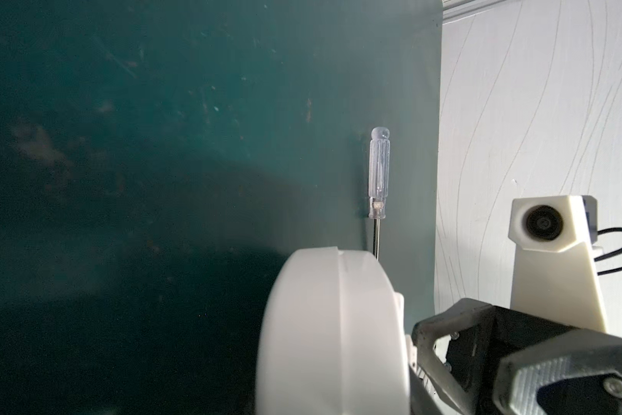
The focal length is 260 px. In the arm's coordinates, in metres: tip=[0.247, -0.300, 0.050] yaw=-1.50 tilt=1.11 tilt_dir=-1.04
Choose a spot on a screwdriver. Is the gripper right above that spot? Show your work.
Screwdriver: at (380, 133)
Where the gripper would land: (251, 342)
Offset right in the picture ≈ 0.134 m
Offset up in the picture ≈ 0.115 m
Picture right, in the arm's axes = (cos(yaw), sin(yaw)) = (cos(-1.50), sin(-1.50)) = (0.071, -0.997)
Picture up, in the arm's axes = (-sin(yaw), cos(yaw)) = (0.997, 0.071)
Move = offset right · picture right + offset up · picture up = 0.134 · (0.071, -0.997) + 0.115 · (0.997, 0.071) = (0.124, -0.125) m
Goal = tip + move = (0.247, -0.300) + (0.124, -0.125) = (0.371, -0.425) m
Length of the move = √(0.124² + (-0.125)²) = 0.176 m
Lined up (within 0.02 m)? 0.176 ≥ 0.02, so no
